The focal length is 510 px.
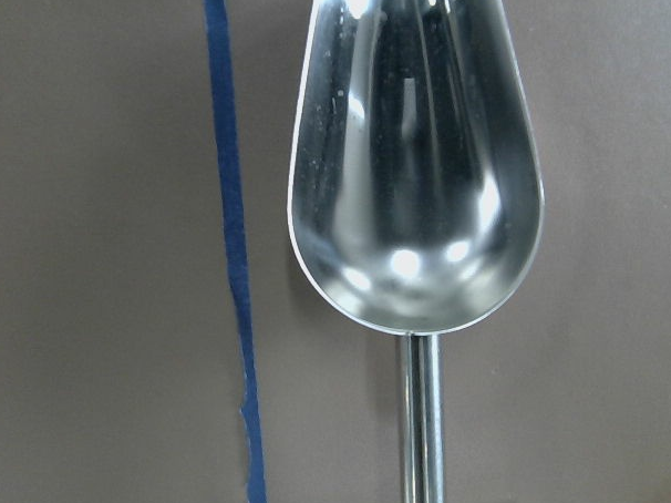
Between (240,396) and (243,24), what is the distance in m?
0.174

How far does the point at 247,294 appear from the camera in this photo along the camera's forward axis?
24.6 cm

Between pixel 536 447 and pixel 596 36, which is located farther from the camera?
pixel 536 447

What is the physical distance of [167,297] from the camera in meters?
0.246

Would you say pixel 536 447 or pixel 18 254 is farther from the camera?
pixel 536 447

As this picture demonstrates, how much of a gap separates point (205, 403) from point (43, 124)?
15.0cm

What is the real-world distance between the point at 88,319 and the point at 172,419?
6.4 centimetres

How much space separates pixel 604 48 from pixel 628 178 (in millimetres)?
60

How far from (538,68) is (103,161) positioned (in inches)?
7.88

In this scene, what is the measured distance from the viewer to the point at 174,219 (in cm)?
23.9

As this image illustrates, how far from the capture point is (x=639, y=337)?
0.252 metres

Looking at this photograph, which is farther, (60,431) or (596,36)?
(60,431)

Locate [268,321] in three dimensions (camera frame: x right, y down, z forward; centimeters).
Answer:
(-3.2, 3.4, 24.8)

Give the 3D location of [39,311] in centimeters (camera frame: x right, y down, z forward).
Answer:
(-14.2, 2.9, 24.7)

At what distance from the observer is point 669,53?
0.741ft

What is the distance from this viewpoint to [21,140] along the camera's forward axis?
23.1 centimetres

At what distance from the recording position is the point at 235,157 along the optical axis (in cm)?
23.3

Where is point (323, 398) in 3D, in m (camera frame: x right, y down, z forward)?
(-0.006, 0.073, 0.256)

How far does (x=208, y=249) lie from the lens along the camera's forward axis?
0.242 metres

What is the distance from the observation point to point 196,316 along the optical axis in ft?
0.813

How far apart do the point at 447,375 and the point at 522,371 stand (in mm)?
37
